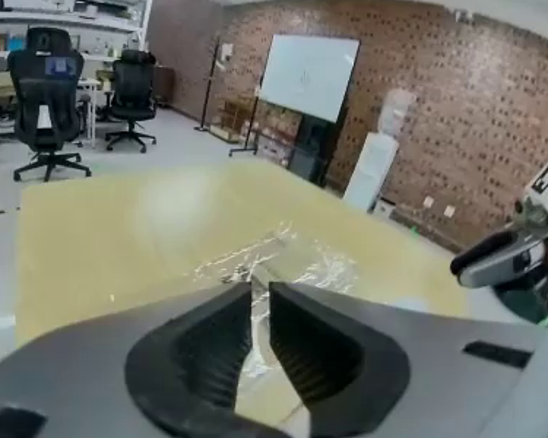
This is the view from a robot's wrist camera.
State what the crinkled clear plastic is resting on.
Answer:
The crinkled clear plastic is on the yellow tabletop.
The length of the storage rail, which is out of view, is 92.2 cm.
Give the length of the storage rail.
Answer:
92.2 cm
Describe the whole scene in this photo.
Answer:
A gripper with two dark fingers points toward a pale yellow tabletop with crinkled clear plastic on it. Behind the table is a room with black office chairs on the left, a whiteboard on a stand and a brick wall. Part of another robotic device is visible at the right edge.
how far between the point at <180, 105> and the bag at <278, 259>
Roughly is fine. Reply in plain English.
Answer:
529 centimeters
